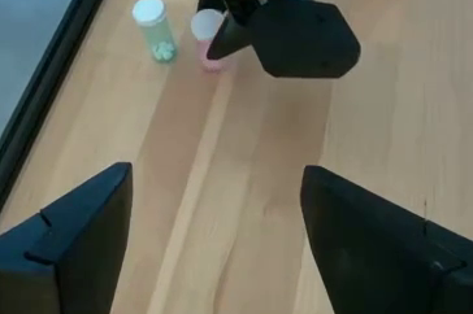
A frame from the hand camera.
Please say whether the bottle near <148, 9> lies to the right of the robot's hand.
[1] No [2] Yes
[1] No
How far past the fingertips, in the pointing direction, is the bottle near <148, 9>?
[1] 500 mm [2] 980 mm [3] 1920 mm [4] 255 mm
[4] 255 mm
